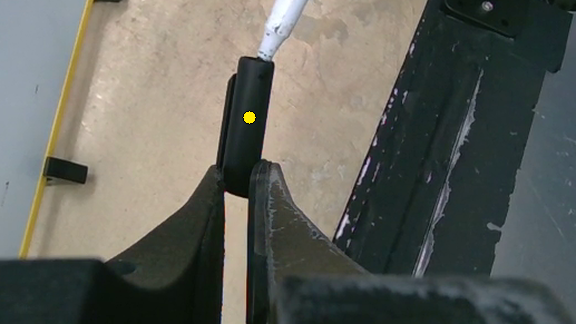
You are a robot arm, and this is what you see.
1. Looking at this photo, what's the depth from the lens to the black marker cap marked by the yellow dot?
About 14.3 centimetres
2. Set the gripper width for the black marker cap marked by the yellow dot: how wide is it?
About 1.3 centimetres
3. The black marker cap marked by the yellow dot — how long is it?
About 4.0 centimetres
